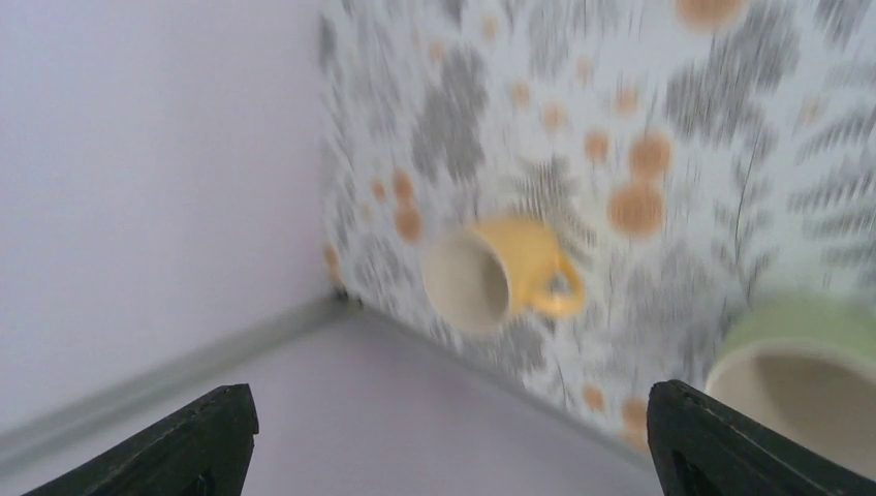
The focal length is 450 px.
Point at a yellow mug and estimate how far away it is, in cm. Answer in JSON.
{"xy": [519, 252], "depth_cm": 31.3}
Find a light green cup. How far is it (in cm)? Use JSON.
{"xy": [792, 374], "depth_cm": 28.5}
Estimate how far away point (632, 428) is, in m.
0.38
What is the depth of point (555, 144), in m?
0.36
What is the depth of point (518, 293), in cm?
30.1
